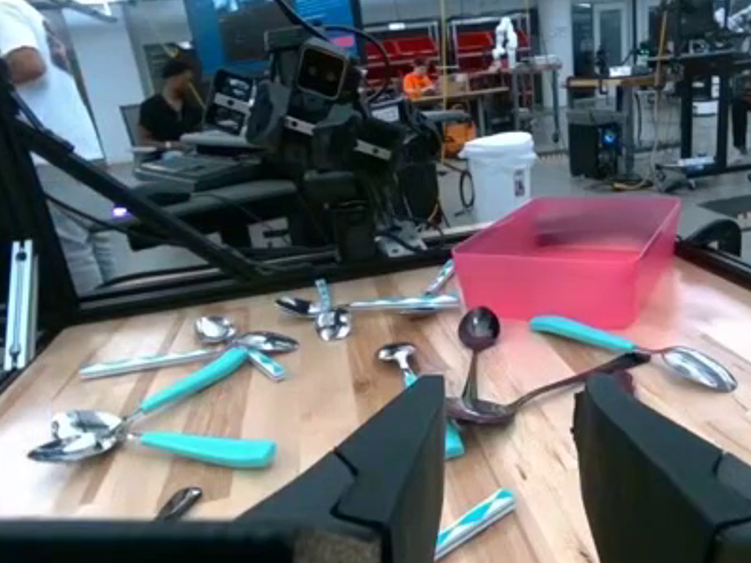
Prompt: Check whether the black spoon seen at 478,324 sits less than 28 cm away from the jaw tips.
A. Yes
B. No
Response: B

